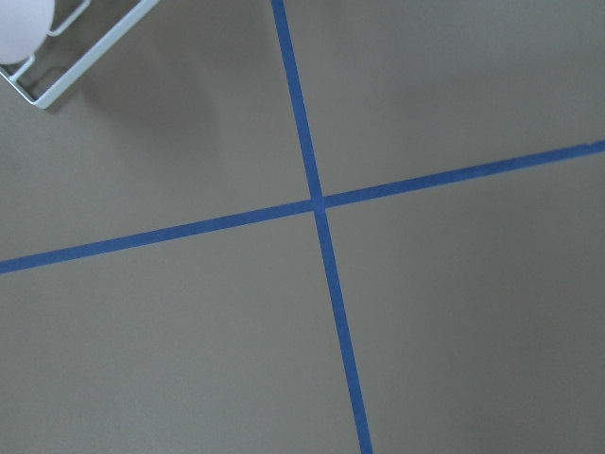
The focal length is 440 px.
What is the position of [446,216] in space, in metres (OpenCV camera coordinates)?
(0.119, -0.011, 0.363)

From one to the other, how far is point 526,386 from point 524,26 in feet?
0.979

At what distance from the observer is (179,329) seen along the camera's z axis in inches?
14.24

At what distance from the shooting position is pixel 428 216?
36.3 cm

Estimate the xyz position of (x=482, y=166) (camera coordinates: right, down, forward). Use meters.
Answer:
(0.148, -0.052, 0.363)

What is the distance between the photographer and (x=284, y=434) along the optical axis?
0.365m

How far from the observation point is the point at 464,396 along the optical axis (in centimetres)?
36.7

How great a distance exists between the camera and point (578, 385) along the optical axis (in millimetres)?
368

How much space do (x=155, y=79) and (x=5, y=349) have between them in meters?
0.253

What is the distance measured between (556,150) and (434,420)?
0.807ft

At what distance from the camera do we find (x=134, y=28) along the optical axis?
14.02 inches

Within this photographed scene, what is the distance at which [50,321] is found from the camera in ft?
1.181

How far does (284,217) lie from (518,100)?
8.50 inches

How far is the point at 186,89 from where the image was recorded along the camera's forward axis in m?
0.358

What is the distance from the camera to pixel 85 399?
362 mm

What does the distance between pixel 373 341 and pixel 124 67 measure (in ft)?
0.995

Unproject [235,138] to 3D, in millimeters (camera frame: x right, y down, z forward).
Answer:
(-55, -74, 359)

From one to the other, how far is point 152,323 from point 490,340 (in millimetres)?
280
